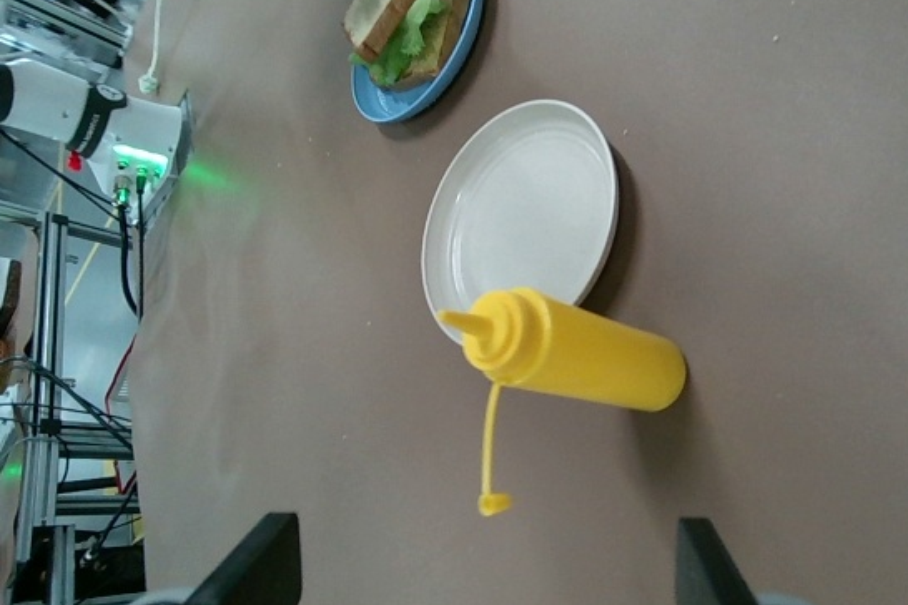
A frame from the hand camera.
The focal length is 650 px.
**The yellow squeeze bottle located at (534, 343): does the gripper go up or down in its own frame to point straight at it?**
Up.

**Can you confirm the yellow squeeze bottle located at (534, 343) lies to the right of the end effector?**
Yes.

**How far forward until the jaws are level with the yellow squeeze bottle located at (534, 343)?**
13.3 cm.

